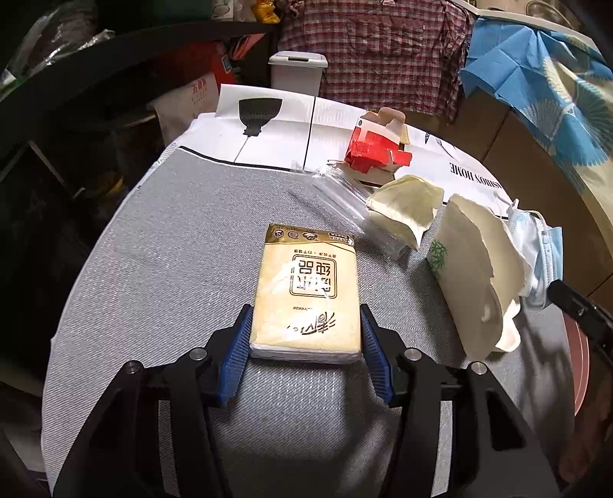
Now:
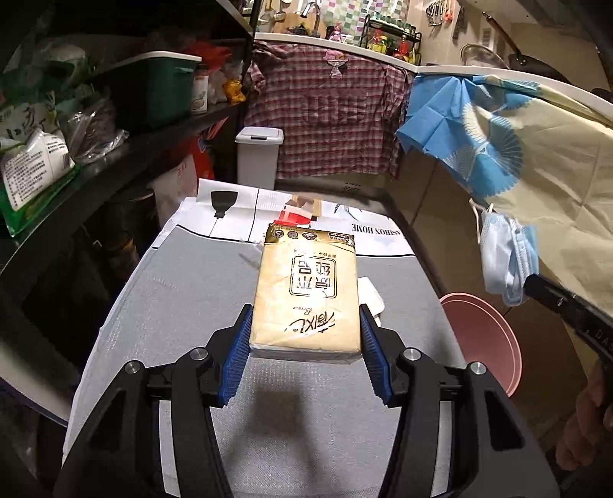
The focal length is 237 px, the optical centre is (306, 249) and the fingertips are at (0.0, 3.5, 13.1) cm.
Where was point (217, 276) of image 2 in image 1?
[237, 229]
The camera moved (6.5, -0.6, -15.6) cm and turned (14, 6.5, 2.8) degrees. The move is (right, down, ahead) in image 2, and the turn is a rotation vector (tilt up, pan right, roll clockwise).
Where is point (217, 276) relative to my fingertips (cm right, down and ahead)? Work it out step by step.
Match in image 1: (237, 229)
Lens distortion: too large to triangulate
Depth by eye ≈ 30.7 cm
Right of the camera ≈ -12.3 cm
Down from the camera ≈ 3.7 cm
From the fingertips = (right, down, depth) − fingertips = (-12.3, 3.7, 30.7) − (0.0, 3.5, 13.1) = (-12.3, 0.2, 17.6) cm
If I closed now, would that point be between the fingertips? no
